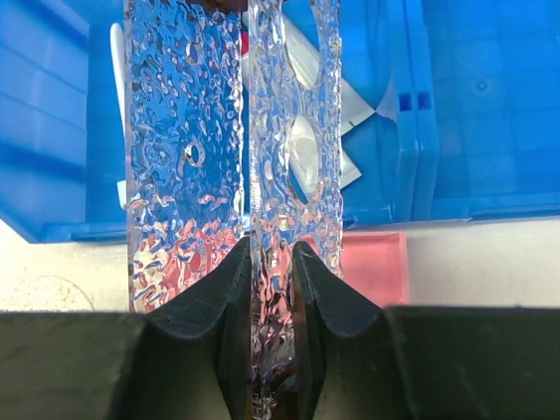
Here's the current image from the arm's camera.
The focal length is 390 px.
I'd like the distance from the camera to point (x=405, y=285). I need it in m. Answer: approximately 0.319 m
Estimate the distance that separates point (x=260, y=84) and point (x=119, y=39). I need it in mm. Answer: approximately 323 mm
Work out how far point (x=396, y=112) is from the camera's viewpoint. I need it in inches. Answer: approximately 9.0 in
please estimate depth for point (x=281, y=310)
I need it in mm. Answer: approximately 129 mm
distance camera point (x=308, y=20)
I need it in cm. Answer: approximately 35.3 cm
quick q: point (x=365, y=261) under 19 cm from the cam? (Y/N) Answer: N
